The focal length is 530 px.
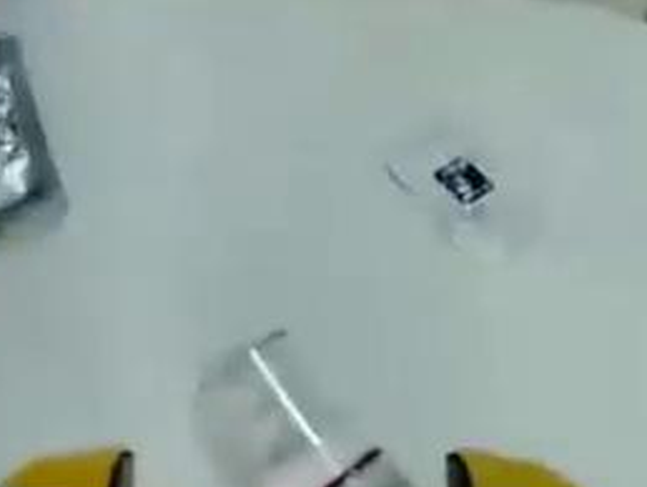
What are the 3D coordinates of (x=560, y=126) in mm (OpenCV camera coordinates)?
(140, -67, 282)

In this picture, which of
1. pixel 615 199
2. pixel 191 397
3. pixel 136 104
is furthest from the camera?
pixel 615 199

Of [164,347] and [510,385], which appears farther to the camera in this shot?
[510,385]

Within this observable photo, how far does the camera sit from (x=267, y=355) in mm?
157

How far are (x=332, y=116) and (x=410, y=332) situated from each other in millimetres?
104

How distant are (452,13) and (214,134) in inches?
8.38

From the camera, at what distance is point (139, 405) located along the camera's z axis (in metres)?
0.14

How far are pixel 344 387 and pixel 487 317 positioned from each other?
6.4 cm

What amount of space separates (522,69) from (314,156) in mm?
182

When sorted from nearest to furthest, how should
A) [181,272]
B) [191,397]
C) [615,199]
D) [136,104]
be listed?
[191,397], [181,272], [136,104], [615,199]

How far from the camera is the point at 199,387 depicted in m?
0.14

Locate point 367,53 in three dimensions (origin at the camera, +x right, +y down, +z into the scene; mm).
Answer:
(24, -100, 265)

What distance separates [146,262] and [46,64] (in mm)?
115

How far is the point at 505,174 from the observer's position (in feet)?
0.79

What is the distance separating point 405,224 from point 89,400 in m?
0.13

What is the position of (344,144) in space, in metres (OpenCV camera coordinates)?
(0.009, -0.042, 0.219)

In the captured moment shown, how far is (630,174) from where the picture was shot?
0.28 m

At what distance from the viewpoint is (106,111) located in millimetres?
194

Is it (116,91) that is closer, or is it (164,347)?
(164,347)

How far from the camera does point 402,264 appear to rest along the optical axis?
191 millimetres

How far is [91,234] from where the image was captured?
16.2 centimetres

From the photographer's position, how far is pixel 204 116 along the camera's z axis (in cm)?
20.7

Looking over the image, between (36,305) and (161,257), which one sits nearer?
(36,305)
